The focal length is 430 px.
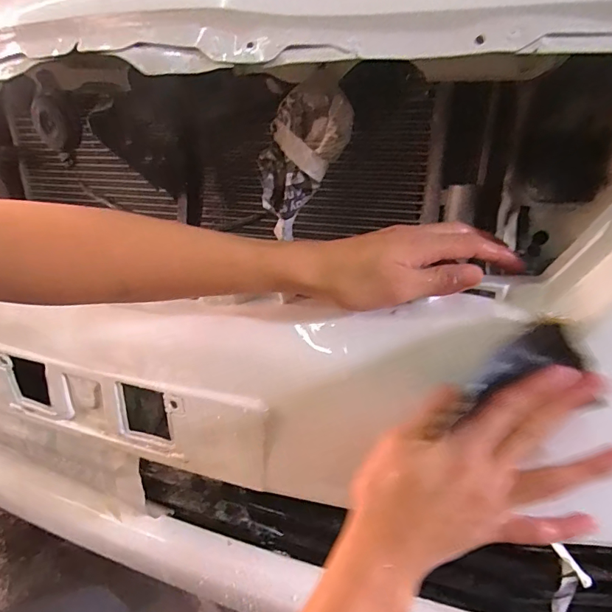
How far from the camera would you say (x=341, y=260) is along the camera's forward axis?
0.301 m

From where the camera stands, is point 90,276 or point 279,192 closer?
point 90,276

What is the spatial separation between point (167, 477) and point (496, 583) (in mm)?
332

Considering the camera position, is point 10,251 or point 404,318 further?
point 404,318

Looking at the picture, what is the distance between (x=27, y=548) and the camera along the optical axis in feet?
2.923

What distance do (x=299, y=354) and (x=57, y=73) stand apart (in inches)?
17.79

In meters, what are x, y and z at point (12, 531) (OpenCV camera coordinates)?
(-0.654, 0.505, 0.913)

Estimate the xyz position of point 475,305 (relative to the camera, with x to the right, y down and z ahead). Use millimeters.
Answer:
(122, 0, 310)

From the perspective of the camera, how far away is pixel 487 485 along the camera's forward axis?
26.2 cm

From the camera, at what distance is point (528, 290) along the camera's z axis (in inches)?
12.21

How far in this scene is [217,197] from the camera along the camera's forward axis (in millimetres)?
547

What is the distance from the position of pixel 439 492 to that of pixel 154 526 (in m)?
0.390

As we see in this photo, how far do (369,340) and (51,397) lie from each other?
12.97 inches

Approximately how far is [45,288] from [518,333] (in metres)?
0.306

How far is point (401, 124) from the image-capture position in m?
0.433

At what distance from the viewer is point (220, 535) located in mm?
485

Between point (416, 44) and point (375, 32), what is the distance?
28mm

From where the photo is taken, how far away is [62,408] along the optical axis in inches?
16.64

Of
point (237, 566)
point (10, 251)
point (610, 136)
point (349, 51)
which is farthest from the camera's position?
point (237, 566)

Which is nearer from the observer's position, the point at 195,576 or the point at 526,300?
the point at 526,300

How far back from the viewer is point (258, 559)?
1.506ft

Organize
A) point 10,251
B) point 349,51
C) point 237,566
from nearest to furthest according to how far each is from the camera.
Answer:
point 10,251 < point 349,51 < point 237,566

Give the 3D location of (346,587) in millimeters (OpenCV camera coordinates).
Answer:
(24, 166, 246)
